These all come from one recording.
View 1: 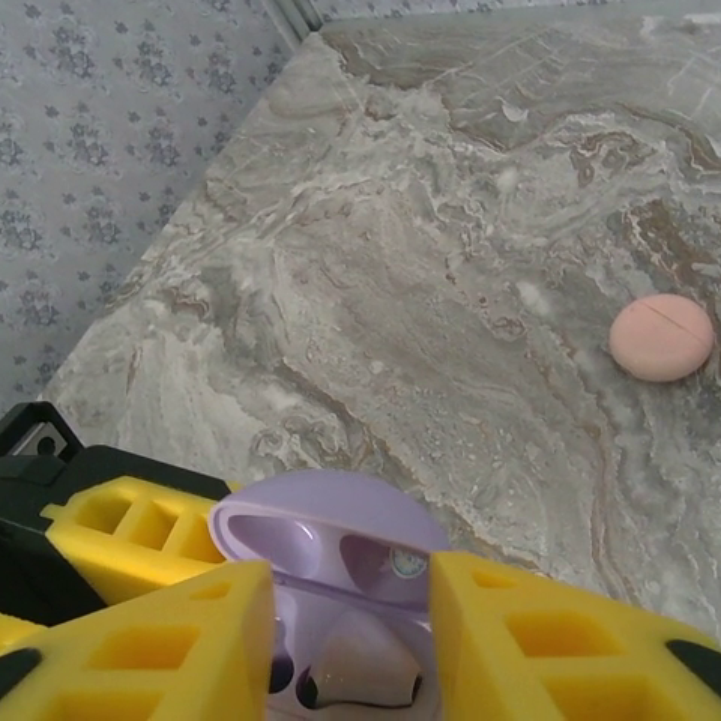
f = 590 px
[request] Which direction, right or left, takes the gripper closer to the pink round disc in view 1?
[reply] Right.
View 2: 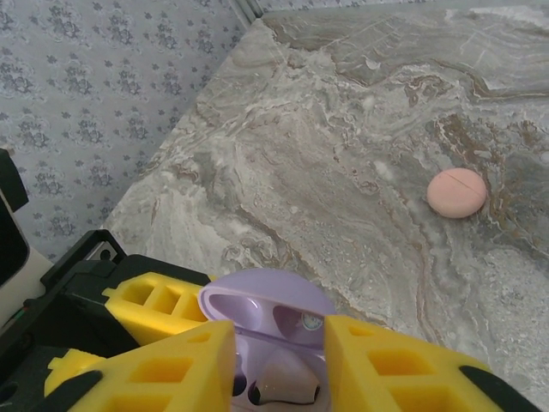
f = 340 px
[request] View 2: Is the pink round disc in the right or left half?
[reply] Right.
